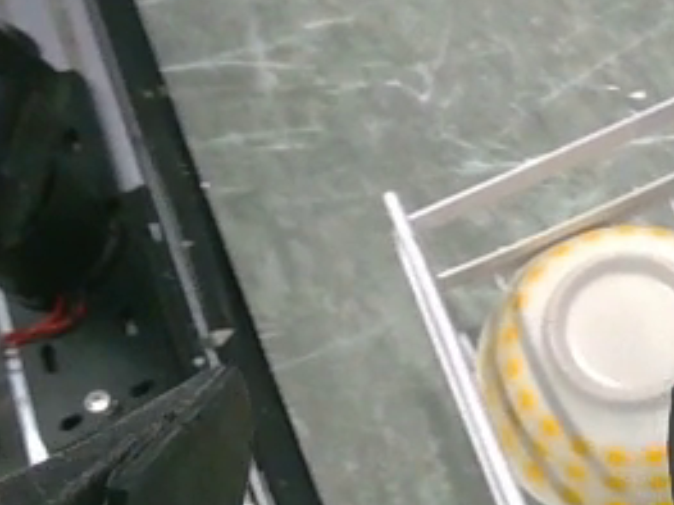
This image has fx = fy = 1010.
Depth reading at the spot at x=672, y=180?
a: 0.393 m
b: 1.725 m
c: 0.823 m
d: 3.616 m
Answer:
a
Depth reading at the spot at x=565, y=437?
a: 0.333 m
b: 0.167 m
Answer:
a
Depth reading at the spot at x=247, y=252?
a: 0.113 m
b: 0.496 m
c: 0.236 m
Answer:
b
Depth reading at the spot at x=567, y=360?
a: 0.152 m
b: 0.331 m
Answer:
b
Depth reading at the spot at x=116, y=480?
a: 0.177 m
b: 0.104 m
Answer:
b
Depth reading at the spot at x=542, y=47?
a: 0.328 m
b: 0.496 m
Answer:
b
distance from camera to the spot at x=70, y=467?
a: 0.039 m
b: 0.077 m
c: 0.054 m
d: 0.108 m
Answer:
d
